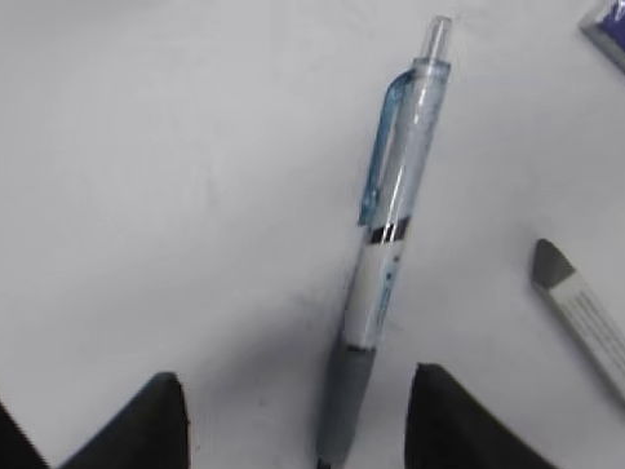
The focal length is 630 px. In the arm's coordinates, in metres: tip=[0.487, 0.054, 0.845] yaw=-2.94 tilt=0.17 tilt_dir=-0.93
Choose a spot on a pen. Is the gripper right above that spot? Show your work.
Pen: pixel (382, 252)
Going straight down, the gripper lands at: (312, 312)
Gap right in the image ≈ 0.019 m
Gap up in the image ≈ 0.020 m
Image right, in the arm's axes = (cos(yaw), sin(yaw)) = (cos(-2.94), sin(-2.94)) = (-0.980, -0.200)
Image up, in the arm's axes = (-sin(yaw), cos(yaw)) = (0.200, -0.980)
Move = gap right × image right + gap up × image up = 0.019 × (-0.980, -0.200) + 0.020 × (0.200, -0.980) = (-0.015, -0.023) m
Target = tip + move = (0.487, 0.054) + (-0.015, -0.023) = (0.472, 0.031) m
Distance to move = √((-0.015)² + (-0.023)²) = 0.027 m
Lined up (within 0.02 m)? 0.027 ≥ 0.02, so no
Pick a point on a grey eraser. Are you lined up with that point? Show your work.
Grey eraser: pixel (599, 339)
Going straight down, the gripper lands at: (312, 312)
Gap right in the image ≈ 0.082 m
Gap up in the image ≈ -0.005 m
Image right, in the arm's axes = (cos(yaw), sin(yaw)) = (cos(-2.94), sin(-2.94)) = (-0.980, -0.200)
Image up, in the arm's axes = (-sin(yaw), cos(yaw)) = (0.200, -0.980)
Move = gap right × image right + gap up × image up = 0.082 × (-0.980, -0.200) + (-0.005) × (0.200, -0.980) = (-0.081, -0.012) m
Target = tip + move = (0.487, 0.054) + (-0.081, -0.012) = (0.406, 0.042) m
Distance to move = √((-0.081)² + (-0.012)²) = 0.082 m
Lined up (within 0.02 m)? 0.082 ≥ 0.02, so no
